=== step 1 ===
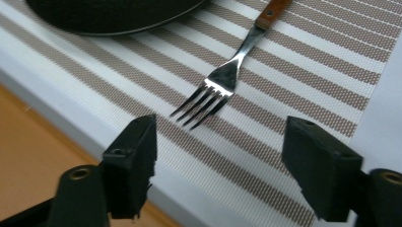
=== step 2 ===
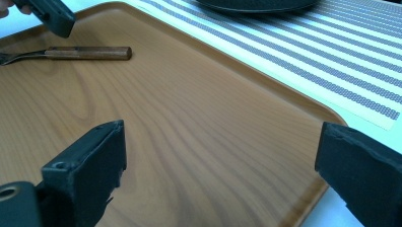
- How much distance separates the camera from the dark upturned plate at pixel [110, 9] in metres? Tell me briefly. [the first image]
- Maybe 0.193 m.
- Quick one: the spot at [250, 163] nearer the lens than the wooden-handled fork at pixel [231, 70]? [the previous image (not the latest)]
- yes
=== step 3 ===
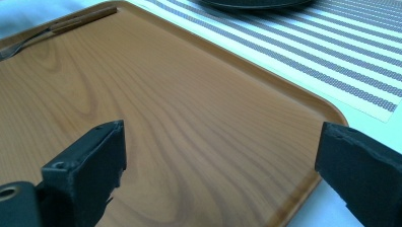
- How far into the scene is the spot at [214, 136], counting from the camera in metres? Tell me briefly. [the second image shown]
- 0.173 m, roughly.
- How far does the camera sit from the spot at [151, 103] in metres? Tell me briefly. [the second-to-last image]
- I'd say 0.201 m.
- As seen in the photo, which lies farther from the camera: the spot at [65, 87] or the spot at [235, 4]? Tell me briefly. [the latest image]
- The spot at [235, 4] is farther.
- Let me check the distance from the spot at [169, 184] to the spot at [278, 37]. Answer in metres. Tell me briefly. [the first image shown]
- Straight line: 0.146 m.
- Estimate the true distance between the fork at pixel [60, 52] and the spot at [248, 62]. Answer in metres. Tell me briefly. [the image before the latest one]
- Close to 0.217 m.
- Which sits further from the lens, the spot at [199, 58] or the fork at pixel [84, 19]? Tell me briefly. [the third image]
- The fork at pixel [84, 19] is the farther one.
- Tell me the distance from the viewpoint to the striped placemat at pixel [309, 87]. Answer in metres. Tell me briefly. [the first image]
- I'd say 0.166 m.
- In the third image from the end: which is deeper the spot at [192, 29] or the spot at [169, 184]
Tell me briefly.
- I'd go with the spot at [192, 29].
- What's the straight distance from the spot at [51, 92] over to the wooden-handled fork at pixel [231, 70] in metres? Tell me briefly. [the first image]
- 0.149 m
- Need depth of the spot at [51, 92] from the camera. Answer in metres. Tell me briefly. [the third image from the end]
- Its depth is about 0.181 m.
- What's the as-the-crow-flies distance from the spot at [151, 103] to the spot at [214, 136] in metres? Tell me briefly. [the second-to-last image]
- Straight line: 0.068 m.
